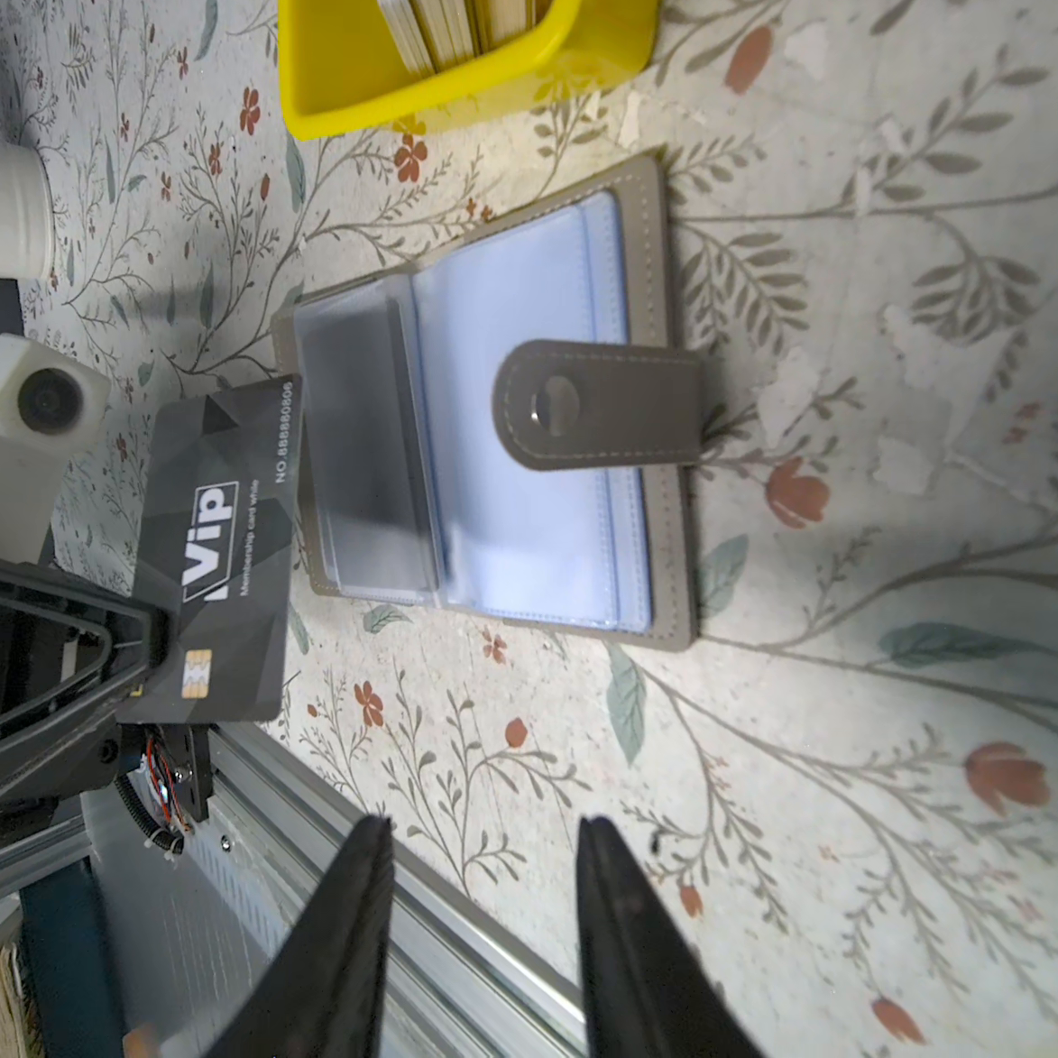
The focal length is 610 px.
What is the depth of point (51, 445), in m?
0.210
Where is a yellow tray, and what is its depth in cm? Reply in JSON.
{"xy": [602, 30], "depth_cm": 11.4}
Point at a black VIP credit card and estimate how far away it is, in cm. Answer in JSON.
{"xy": [224, 446], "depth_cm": 16.9}
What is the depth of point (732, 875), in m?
0.145
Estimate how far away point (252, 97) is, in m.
0.242
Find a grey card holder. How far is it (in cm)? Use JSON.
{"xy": [584, 401], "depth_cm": 10.8}
